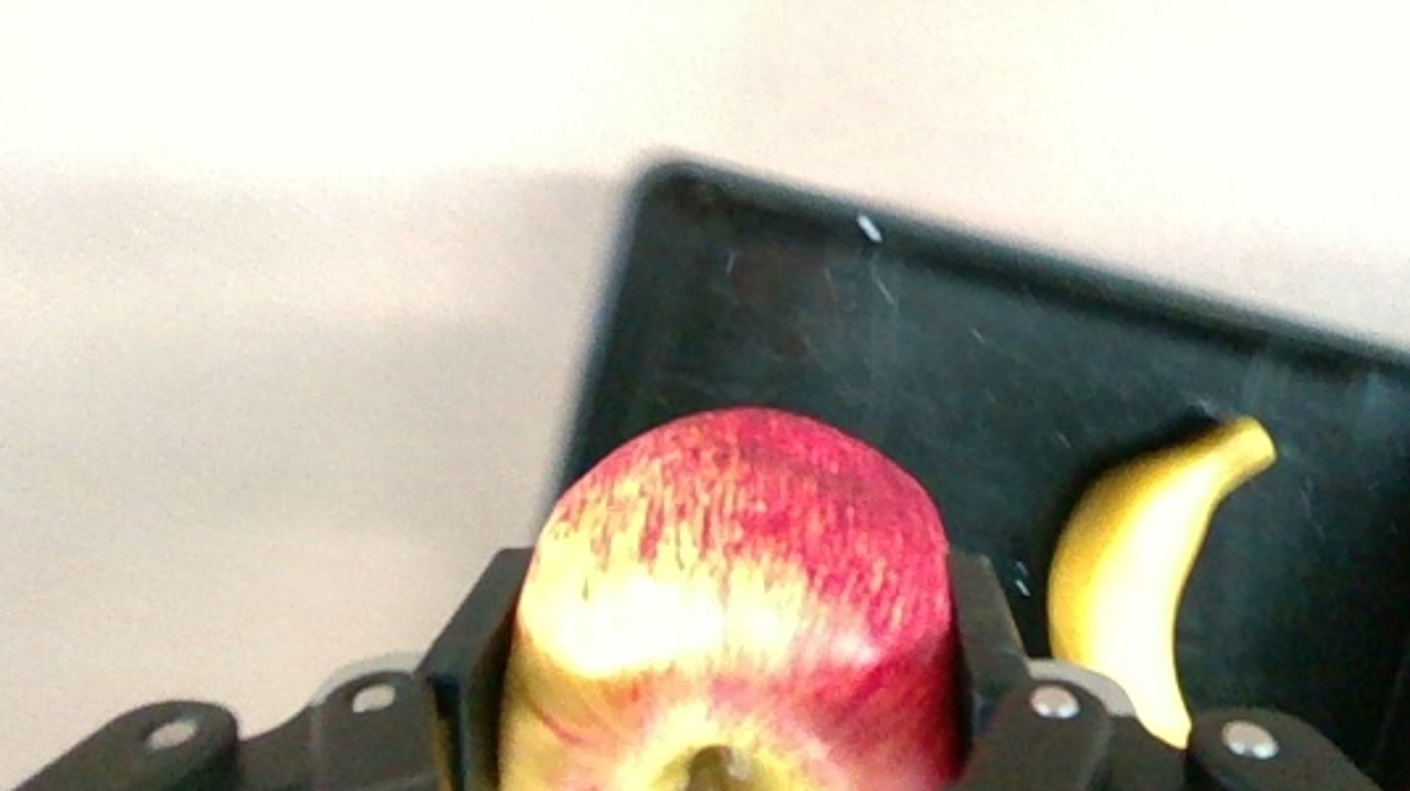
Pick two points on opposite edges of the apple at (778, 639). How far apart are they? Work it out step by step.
Physical size ~ 5.7 cm
Edges: (515, 639), (955, 639)
Size in the image = 955 - 515 = 440 px
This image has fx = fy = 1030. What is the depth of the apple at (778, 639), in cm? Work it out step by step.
Distance = focal length * physical size / size in the image = 1030 * 5.7 / 440 = 13.3 cm
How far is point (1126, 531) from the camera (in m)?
0.34
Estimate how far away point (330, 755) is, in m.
0.10
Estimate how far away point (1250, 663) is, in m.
0.38
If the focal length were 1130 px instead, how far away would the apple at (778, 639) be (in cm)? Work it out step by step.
Distance = focal length * physical size / size in the image = 1130 * 5.7 / 440 = 14.6 cm
